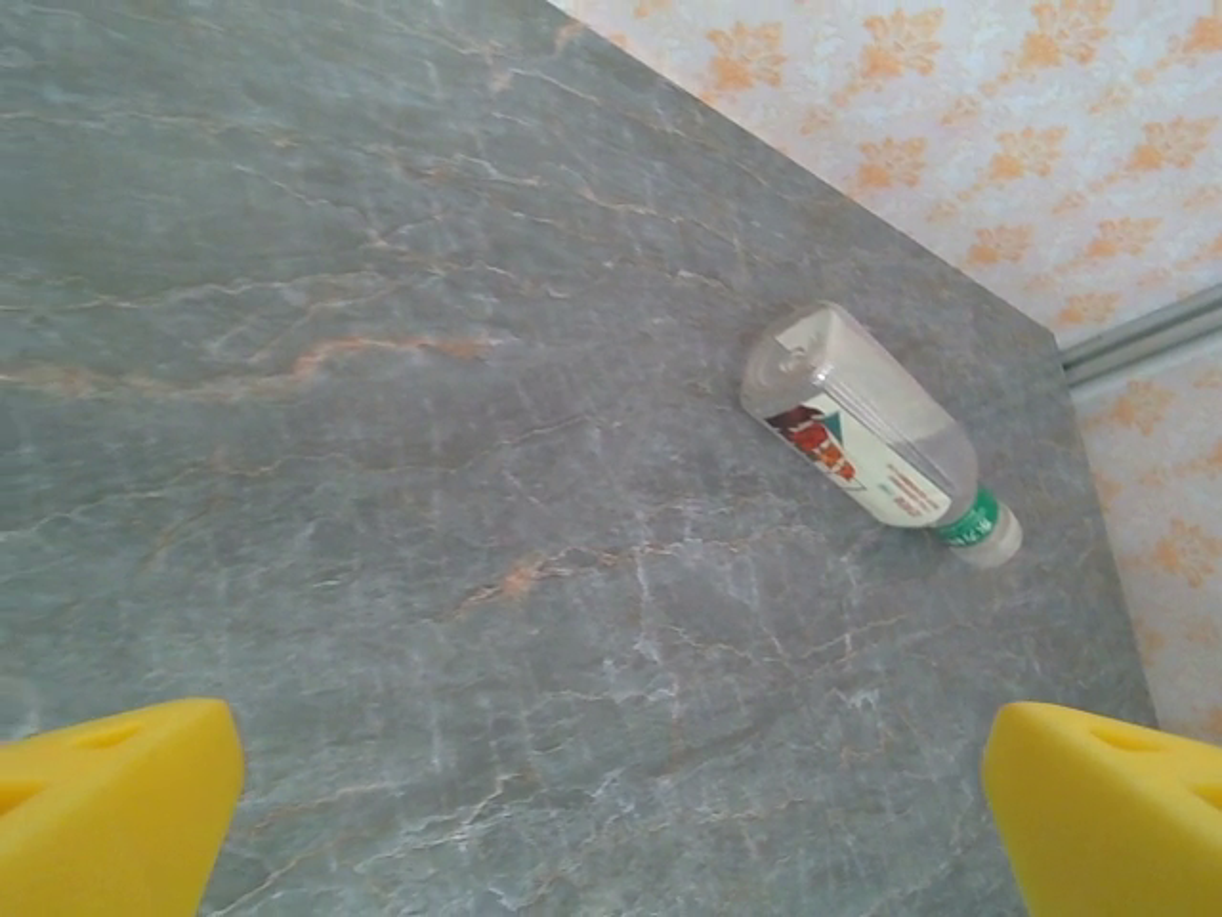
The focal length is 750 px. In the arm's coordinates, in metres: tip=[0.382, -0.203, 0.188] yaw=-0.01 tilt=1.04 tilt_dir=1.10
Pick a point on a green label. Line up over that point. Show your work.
Green label: pixel (974, 526)
Where the gripper would land: (261, 778)
Offset right in the picture ~ 0.353 m
Offset up in the picture ~ 0.138 m
Picture right, in the arm's axes = (cos(yaw), sin(yaw)) = (cos(-0.01), sin(-0.01)) = (1.000, -0.010)
Picture up, in the arm's axes = (-sin(yaw), cos(yaw)) = (0.010, 1.000)
Move = offset right * picture right + offset up * picture up = 0.353 * (1.000, -0.010) + 0.138 * (0.010, 1.000) = (0.354, 0.134) m
New position = tip + move = (0.382, -0.203) + (0.354, 0.134) = (0.736, -0.069) m
Length of the move = sqrt(0.354**2 + 0.134**2) = 0.379 m
Lined up before the move (within 0.02 m)? 0.379 >= 0.02, so no
